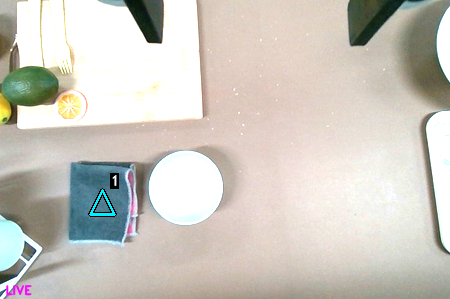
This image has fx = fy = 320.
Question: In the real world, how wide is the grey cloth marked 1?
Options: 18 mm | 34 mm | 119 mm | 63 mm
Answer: 119 mm

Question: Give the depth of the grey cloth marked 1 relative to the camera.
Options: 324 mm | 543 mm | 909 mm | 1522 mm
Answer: 543 mm

